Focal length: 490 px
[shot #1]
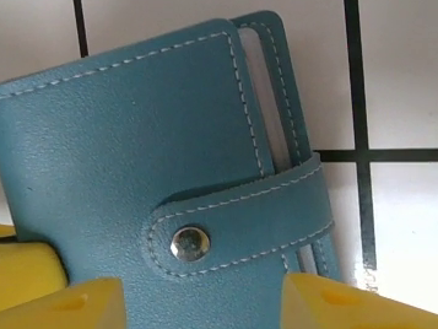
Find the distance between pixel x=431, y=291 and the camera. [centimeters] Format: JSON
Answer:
{"value_cm": 14.8}
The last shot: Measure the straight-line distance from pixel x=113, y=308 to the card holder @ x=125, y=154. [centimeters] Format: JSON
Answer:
{"value_cm": 4.4}
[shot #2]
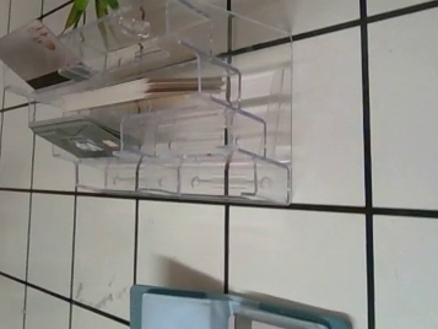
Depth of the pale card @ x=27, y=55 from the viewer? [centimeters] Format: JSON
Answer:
{"value_cm": 32.5}
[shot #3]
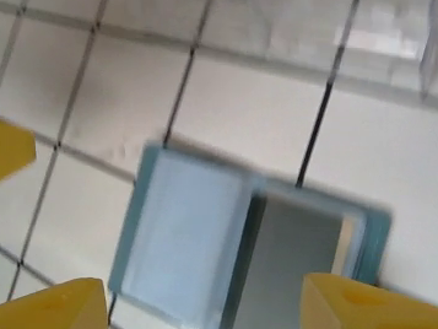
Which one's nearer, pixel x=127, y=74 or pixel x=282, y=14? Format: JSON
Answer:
{"value": "pixel x=282, y=14"}
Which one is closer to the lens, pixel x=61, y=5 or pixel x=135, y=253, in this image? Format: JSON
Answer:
{"value": "pixel x=135, y=253"}
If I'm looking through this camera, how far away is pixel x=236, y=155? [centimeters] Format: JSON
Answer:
{"value_cm": 30.7}
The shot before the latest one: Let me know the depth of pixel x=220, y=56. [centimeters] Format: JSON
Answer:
{"value_cm": 33.3}
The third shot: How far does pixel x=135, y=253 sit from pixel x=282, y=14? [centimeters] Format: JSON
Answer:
{"value_cm": 18.0}
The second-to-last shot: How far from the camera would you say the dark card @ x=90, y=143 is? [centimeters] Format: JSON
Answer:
{"value_cm": 34.8}
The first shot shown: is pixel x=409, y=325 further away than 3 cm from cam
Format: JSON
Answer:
{"value": true}
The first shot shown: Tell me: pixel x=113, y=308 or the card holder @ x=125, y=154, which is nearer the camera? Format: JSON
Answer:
{"value": "pixel x=113, y=308"}
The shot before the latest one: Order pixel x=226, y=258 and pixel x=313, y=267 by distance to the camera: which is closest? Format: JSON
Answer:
{"value": "pixel x=313, y=267"}
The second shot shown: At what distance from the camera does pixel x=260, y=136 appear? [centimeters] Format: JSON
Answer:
{"value_cm": 30.4}
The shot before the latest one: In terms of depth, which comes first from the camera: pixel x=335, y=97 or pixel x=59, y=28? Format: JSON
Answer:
{"value": "pixel x=335, y=97"}
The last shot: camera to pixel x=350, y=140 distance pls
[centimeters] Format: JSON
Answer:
{"value_cm": 27.4}
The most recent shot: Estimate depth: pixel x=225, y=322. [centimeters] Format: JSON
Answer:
{"value_cm": 28.7}
